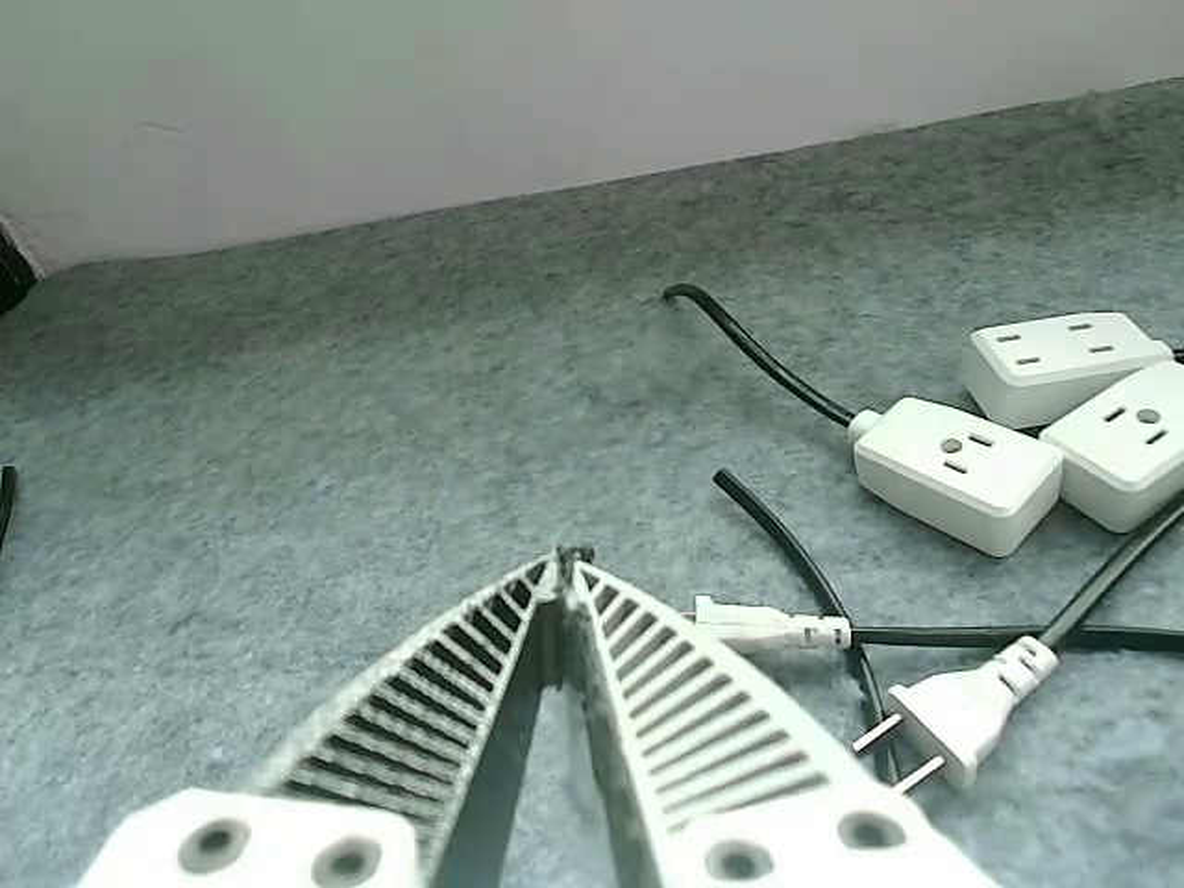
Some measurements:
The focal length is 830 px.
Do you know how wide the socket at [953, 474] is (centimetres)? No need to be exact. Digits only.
3
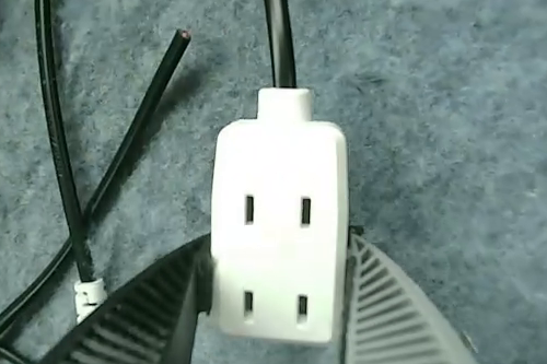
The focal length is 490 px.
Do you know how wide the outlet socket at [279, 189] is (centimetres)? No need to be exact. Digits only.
3
